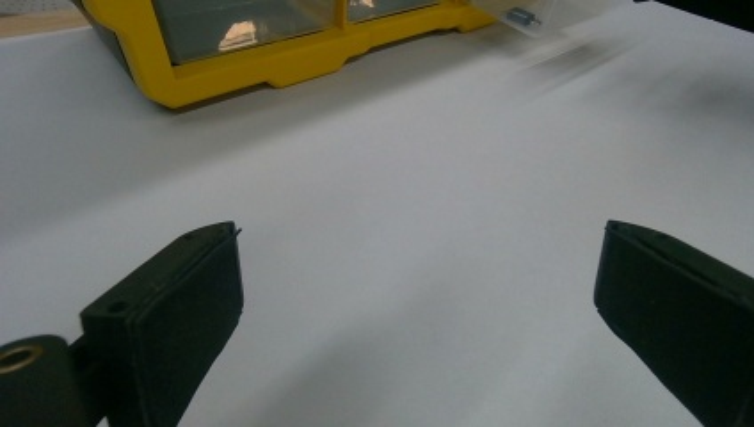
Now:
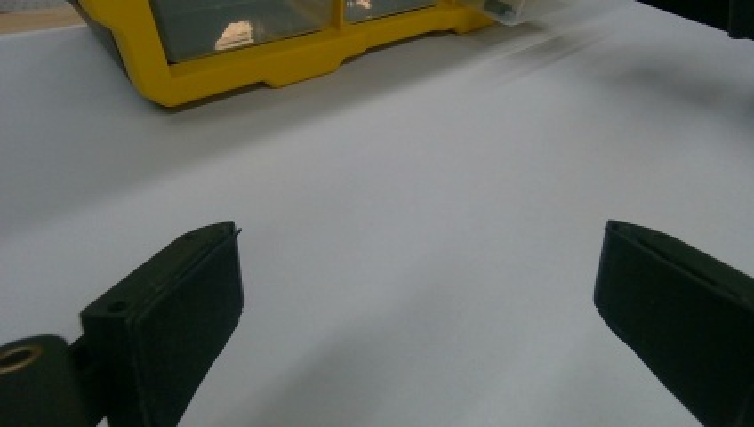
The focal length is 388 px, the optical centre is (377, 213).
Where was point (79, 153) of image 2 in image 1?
[84, 155]
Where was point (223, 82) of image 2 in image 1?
[226, 83]
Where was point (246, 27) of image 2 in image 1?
[249, 27]
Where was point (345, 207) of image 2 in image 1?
[348, 207]
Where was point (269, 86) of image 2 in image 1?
[272, 86]
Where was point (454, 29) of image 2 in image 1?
[457, 27]
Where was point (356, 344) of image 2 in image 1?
[359, 345]
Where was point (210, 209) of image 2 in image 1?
[214, 209]
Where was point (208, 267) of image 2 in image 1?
on the gripper
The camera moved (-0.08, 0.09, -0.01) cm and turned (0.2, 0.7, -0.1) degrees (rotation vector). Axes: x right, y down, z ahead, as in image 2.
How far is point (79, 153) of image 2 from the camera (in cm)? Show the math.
In image 1: (84, 155)
Lens distortion: small
Corrected for the turn = (84, 155) rotated by (-0.2, -0.7, 0.1) degrees = (77, 155)
Parallax in x = 77 - 79 = -2 px, too small to triangulate
Estimated depth ≈ 19.6 cm
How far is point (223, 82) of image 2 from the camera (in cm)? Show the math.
In image 1: (226, 83)
Lens distortion: small
Corrected for the turn = (226, 83) rotated by (-0.2, -0.7, 0.1) degrees = (221, 84)
Parallax in x = 221 - 223 = -2 px, too small to triangulate
Estimated depth ≈ 22.7 cm
